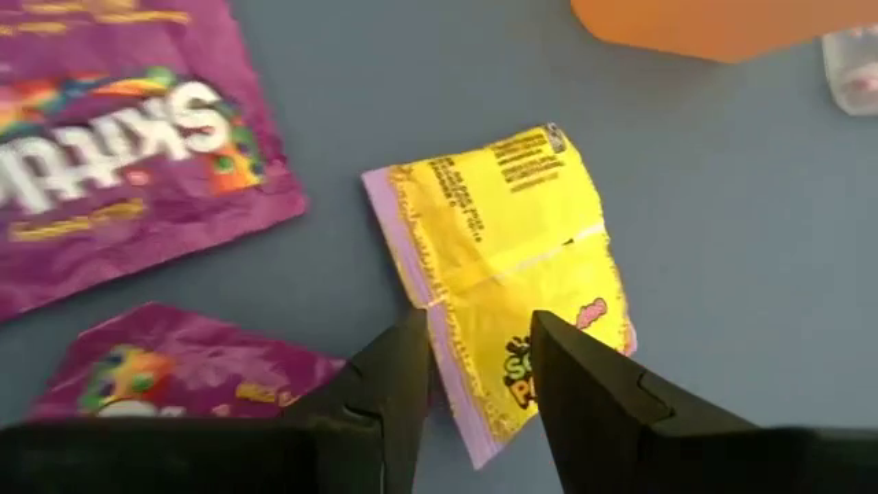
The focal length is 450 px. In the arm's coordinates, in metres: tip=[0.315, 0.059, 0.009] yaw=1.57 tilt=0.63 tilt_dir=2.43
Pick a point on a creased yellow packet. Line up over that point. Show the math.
Creased yellow packet: at (508, 275)
Going straight down, the gripper lands at: (466, 322)
Error right in the image: about 0.012 m
Error up in the image: about 0.012 m
Image right, in the arm's axes = (cos(yaw), sin(yaw)) = (cos(1.57), sin(1.57)) = (0.001, 1.000)
Image up, in the arm's axes = (-sin(yaw), cos(yaw)) = (-1.000, 0.001)
Move = error right * image right + error up * image up = 0.012 * (0.001, 1.000) + 0.012 * (-1.000, 0.001) = (-0.012, 0.012) m
New position = tip + move = (0.315, 0.059) + (-0.012, 0.012) = (0.303, 0.071) m
Distance to move = sqrt((-0.012)^2 + 0.012^2) = 0.017 m
Already lined up (within 0.02 m)? 0.017 < 0.02, so yes
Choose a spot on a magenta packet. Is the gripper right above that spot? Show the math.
Magenta packet: at (117, 151)
Going straight down, the gripper lands at: (466, 322)
Error right in the image: about -0.079 m
Error up in the image: about 0.036 m
Image right, in the arm's axes = (cos(yaw), sin(yaw)) = (cos(1.57), sin(1.57)) = (0.001, 1.000)
Image up, in the arm's axes = (-sin(yaw), cos(yaw)) = (-1.000, 0.001)
Move = error right * image right + error up * image up = -0.079 * (0.001, 1.000) + 0.036 * (-1.000, 0.001) = (-0.036, -0.079) m
New position = tip + move = (0.315, 0.059) + (-0.036, -0.079) = (0.279, -0.020) m
Distance to move = sqrt((-0.036)^2 + (-0.079)^2) = 0.087 m
Lined up (within 0.02 m)? 0.087 >= 0.02, so no
